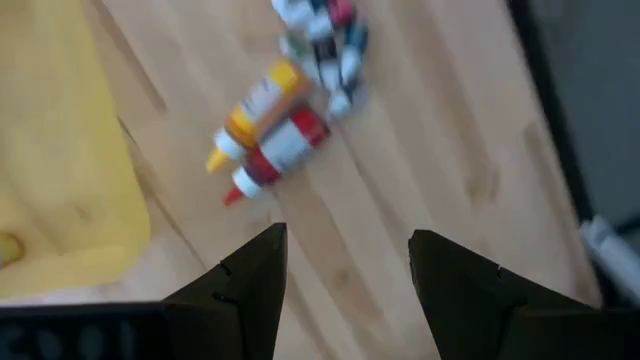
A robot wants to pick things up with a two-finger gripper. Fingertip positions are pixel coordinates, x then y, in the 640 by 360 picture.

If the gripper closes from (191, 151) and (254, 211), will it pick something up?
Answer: No

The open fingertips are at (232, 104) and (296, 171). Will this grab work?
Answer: Yes

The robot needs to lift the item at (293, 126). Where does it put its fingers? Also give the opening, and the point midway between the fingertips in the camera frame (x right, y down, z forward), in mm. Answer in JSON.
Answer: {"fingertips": [[232, 99], [304, 169]], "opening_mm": 90, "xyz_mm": [-49, -44, 299]}

